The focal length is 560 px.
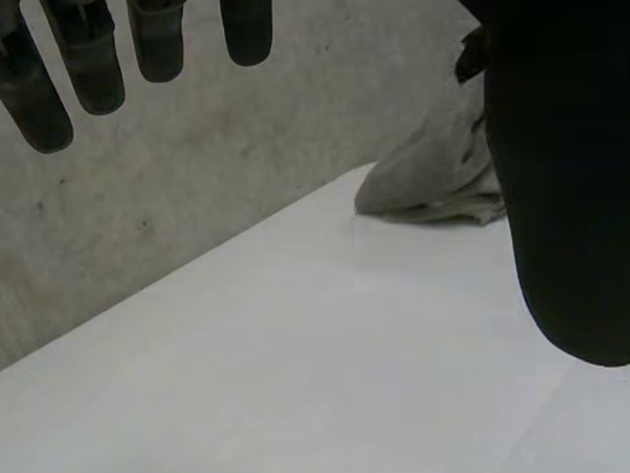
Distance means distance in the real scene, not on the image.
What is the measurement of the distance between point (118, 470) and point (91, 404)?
11.7 centimetres

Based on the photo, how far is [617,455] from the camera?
0.270m

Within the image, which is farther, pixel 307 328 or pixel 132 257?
pixel 132 257

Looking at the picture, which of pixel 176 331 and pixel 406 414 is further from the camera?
pixel 176 331

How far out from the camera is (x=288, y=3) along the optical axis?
0.894m

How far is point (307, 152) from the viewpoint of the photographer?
3.058ft

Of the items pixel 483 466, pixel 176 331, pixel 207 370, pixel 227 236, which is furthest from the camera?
pixel 227 236

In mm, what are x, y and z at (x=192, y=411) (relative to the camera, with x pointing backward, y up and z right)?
(-402, -131, -92)

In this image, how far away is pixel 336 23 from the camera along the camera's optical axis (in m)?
0.969

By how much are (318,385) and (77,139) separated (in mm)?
457

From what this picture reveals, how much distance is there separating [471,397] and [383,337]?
10.1 cm

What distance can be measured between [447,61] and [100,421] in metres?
1.026

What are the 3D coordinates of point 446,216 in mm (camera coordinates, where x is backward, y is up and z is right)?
(-632, 21, 143)

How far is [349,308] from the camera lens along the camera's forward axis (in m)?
0.491

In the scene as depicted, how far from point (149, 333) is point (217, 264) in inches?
6.65

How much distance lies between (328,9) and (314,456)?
2.657 ft

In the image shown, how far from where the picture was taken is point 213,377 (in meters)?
0.442

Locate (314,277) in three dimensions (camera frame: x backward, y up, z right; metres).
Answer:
(-0.582, -0.044, -0.002)

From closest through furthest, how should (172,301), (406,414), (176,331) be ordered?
(406,414) → (176,331) → (172,301)

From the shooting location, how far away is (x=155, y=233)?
0.741m

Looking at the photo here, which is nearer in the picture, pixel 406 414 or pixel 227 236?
pixel 406 414

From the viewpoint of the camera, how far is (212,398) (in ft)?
1.351

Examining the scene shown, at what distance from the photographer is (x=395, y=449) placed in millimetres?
312
